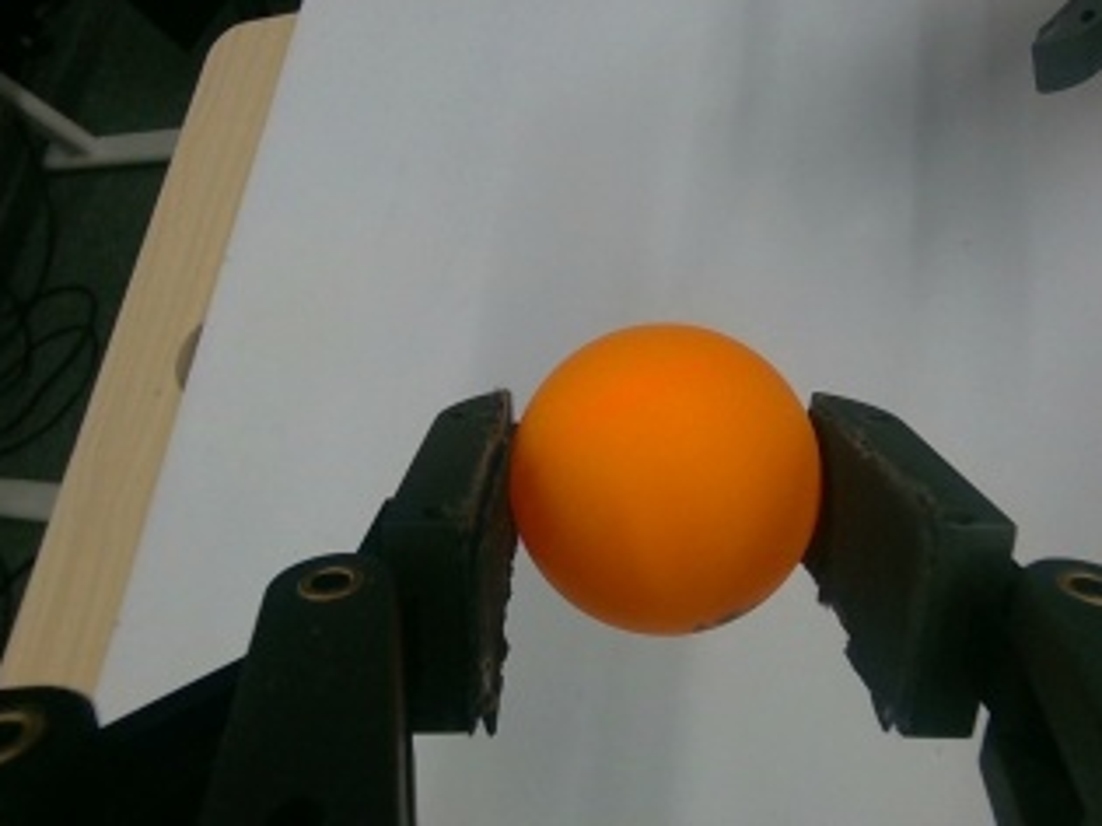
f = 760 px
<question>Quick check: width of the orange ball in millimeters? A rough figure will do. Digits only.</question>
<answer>33</answer>
